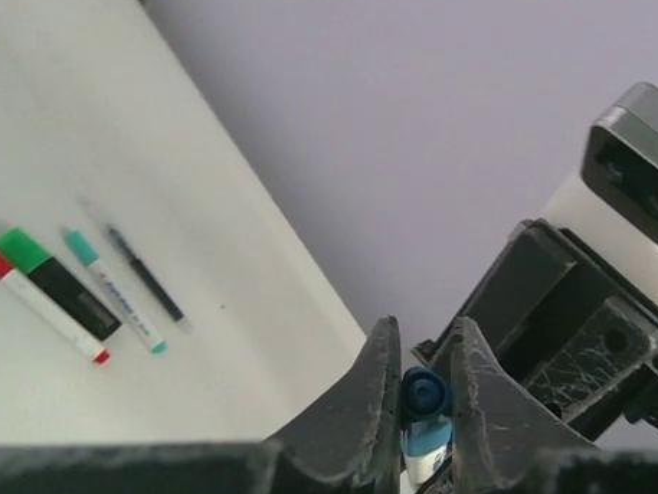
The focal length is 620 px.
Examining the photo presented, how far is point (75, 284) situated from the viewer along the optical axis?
51.7cm

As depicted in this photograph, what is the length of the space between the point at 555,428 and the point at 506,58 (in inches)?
25.39

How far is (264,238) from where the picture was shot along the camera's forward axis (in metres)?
0.73

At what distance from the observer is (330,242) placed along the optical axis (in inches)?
32.07

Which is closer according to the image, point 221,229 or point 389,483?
point 389,483

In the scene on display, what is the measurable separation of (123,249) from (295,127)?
1.002ft

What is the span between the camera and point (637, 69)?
596 millimetres

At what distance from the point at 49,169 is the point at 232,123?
0.996ft

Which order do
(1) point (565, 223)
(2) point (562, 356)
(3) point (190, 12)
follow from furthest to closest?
(3) point (190, 12)
(1) point (565, 223)
(2) point (562, 356)

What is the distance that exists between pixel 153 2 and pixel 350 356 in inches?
21.04

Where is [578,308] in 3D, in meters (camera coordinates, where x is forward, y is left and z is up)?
(0.201, -0.086, -0.021)

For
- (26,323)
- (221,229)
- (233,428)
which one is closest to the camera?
(26,323)

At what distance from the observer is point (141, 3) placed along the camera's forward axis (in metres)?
0.86

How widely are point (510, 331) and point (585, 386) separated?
31 mm

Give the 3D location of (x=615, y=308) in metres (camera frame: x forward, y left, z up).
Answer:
(0.185, -0.092, -0.020)

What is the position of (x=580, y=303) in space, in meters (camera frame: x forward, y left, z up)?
(0.201, -0.086, -0.019)

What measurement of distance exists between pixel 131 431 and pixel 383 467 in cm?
45.2

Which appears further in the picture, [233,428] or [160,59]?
[160,59]

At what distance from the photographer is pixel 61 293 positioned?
0.51 metres

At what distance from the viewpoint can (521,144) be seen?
669 millimetres

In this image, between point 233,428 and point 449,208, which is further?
point 449,208

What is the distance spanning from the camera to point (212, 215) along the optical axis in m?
0.69

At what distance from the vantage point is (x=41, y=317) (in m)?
0.50
